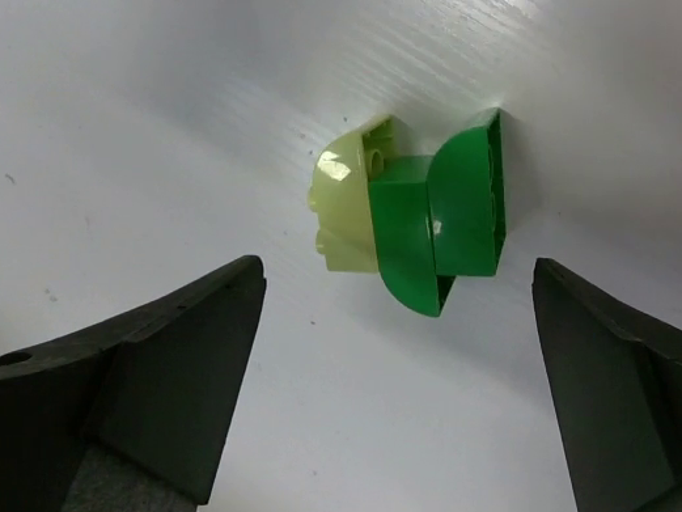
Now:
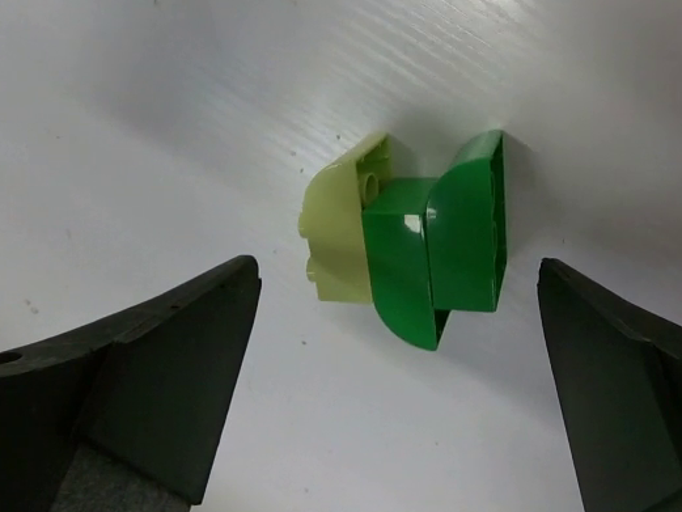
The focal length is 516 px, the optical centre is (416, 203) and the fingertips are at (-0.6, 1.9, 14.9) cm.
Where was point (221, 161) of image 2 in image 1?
[238, 146]
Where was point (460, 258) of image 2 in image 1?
[460, 225]
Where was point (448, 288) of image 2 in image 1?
[450, 254]
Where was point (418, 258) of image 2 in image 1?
[421, 226]
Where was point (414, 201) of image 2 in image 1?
[417, 172]
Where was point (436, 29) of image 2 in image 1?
[436, 14]
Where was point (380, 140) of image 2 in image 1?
[384, 120]
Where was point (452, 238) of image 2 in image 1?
[453, 206]
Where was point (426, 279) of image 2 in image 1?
[428, 246]
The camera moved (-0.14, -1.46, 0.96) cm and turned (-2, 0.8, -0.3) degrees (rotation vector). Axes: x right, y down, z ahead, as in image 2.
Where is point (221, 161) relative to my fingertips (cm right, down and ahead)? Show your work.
Same point in image 1: (238, 146)
Lens distortion: small
Corrected for the turn = (238, 146) rotated by (2, -0.8, 0.3) degrees = (229, 126)
Disparity in y = 126 − 161 = -35 px
Pixels from centre = 126 − 203 = -77 px
Depth = (focal length × move down − pixels from centre × move ahead) ÷ disparity = (516 × (-1.46) − (-77) × 0.96) ÷ (-35) = (-753.36 − (-73.92)) ÷ (-35) = -679.44 ÷ (-35) = 19.4 cm
Right of the camera = (x − centre x) × depth ÷ focal length = (221 − 416) × 19.4 ÷ 516 = -7.3 cm
Down from the camera = (y − centre y) × depth ÷ focal length = (161 − 203) × 19.4 ÷ 516 = -1.6 cm
Offset = (right, down, depth) − fingertips = (-7.3, -1.6, 19.4) − (-0.6, 1.9, 14.9) = (-6.7, -3.5, 4.5) cm
If I closed now, would that point be between the fingertips? no
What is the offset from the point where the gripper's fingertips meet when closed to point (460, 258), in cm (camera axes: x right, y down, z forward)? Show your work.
Same point in image 1: (460, 225)
Lens distortion: small
Corrected for the turn = (460, 225) rotated by (2, -0.8, 0.3) degrees = (453, 207)
Disparity in y = 207 − 258 = -51 px
Pixels from centre = 207 − 203 = 4 px
Depth = (focal length × move down − pixels from centre × move ahead) ÷ disparity = (516 × (-1.46) − 4 × 0.96) ÷ (-51) = (-753.36 − 3.84) ÷ (-51) = -757.2 ÷ (-51) = 14.8 cm
Right of the camera = (x − centre x) × depth ÷ focal length = (460 − 416) × 14.8 ÷ 516 = 1.3 cm
Down from the camera = (y − centre y) × depth ÷ focal length = (258 − 203) × 14.8 ÷ 516 = 1.6 cm
Offset = (right, down, depth) − fingertips = (1.3, 1.6, 14.8) − (-0.6, 1.9, 14.9) = (1.9, -0.3, -0.1) cm
If I closed now, would that point be between the fingertips? yes
